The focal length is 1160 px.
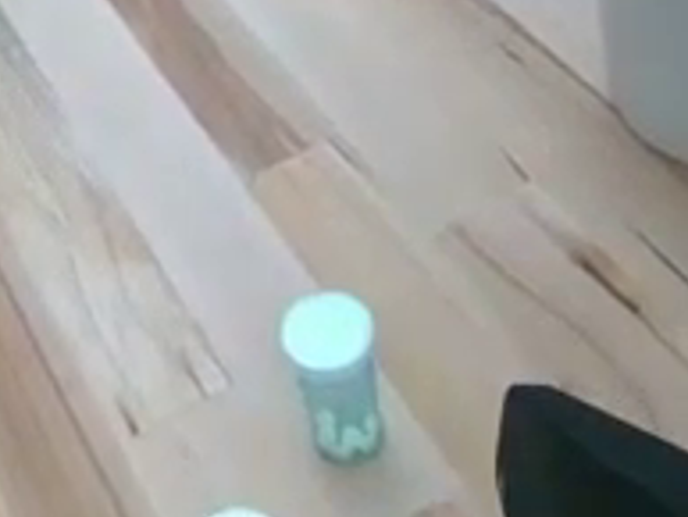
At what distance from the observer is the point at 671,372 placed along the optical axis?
0.391m

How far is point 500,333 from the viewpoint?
15.93 inches

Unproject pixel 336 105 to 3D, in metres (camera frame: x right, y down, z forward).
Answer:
(-0.005, -0.062, 0.476)

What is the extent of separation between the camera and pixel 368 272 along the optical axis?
0.425 metres

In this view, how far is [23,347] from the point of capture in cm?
41.9

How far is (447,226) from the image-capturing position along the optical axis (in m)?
0.434

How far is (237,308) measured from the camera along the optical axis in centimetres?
42.1

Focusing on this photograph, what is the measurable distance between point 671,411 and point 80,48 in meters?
0.291

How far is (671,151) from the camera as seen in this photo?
43.8cm

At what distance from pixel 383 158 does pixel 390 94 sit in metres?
0.033

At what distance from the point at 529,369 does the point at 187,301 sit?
12.1cm

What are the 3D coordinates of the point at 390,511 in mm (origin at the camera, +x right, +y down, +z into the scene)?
(12, 78, 370)

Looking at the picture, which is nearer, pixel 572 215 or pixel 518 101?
pixel 572 215

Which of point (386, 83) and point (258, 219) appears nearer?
point (258, 219)

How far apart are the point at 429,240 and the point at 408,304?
0.028 m

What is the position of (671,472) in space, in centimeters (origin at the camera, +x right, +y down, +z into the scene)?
(2.3, 1.6, 9.2)

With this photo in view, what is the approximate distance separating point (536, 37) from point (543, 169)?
0.069 m

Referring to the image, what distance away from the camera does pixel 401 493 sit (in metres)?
0.373

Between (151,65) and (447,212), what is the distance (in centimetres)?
15.1

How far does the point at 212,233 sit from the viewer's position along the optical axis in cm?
44.3
